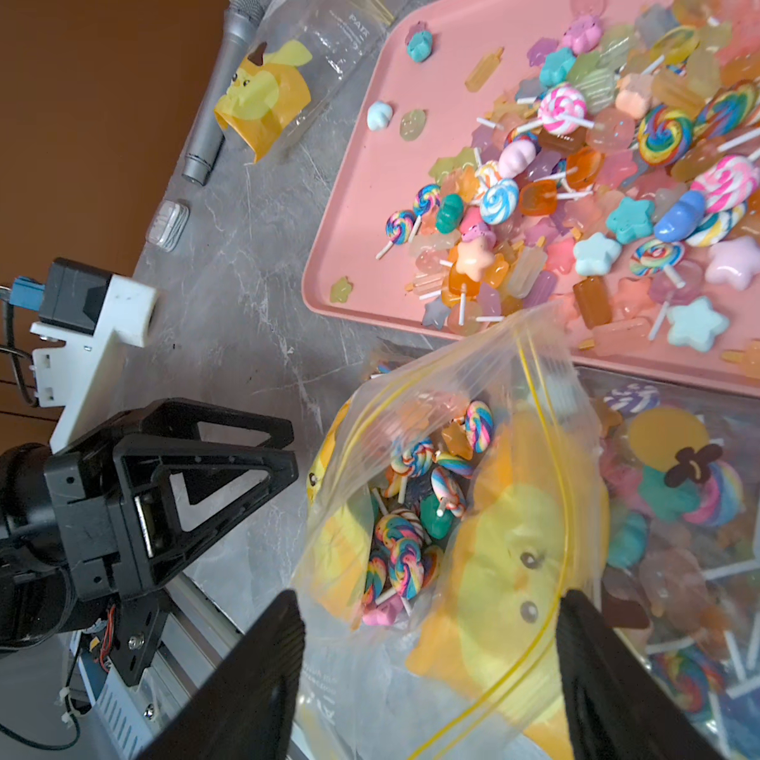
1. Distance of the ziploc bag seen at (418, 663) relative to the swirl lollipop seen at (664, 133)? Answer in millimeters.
About 275 millimeters, straight-line.
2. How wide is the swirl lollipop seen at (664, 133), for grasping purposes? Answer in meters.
My estimate is 0.026 meters.
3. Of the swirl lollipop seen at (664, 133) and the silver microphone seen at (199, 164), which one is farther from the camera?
Looks like the silver microphone.
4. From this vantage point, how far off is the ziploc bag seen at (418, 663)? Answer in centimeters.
Depth: 20.5 centimeters.
